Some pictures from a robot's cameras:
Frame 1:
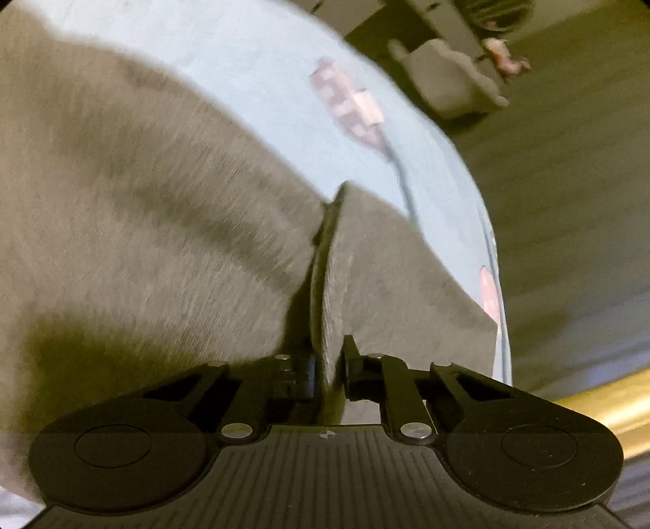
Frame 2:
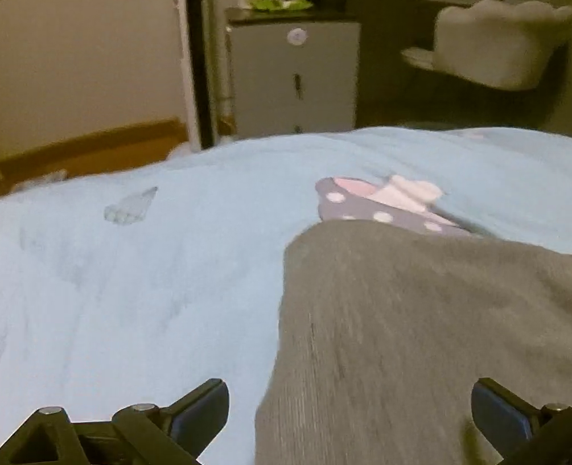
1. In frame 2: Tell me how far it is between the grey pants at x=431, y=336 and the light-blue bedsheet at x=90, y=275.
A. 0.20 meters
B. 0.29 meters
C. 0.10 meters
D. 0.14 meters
B
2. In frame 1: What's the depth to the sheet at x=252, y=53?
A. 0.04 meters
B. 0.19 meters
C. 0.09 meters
B
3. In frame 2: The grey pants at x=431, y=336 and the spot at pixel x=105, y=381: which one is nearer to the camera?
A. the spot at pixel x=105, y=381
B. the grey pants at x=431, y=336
B
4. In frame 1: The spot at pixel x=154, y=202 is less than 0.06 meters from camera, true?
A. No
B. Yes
A
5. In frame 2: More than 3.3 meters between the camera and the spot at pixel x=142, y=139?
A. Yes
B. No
B
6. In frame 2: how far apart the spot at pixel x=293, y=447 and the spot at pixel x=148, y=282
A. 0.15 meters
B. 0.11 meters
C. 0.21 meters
C
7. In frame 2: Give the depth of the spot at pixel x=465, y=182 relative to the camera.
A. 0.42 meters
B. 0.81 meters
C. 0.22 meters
A
